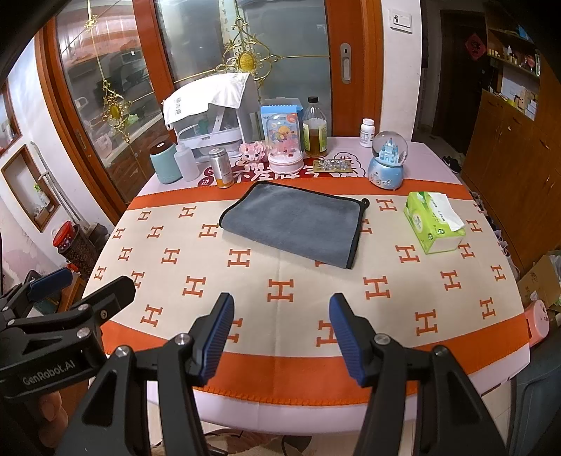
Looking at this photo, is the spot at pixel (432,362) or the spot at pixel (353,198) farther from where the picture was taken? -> The spot at pixel (353,198) is further away.
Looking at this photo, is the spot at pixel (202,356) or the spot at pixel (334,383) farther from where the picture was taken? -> The spot at pixel (334,383) is further away.
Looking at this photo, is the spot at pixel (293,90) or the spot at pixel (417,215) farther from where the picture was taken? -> The spot at pixel (293,90) is further away.
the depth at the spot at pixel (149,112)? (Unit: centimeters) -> The spot at pixel (149,112) sits about 74.1 cm away.
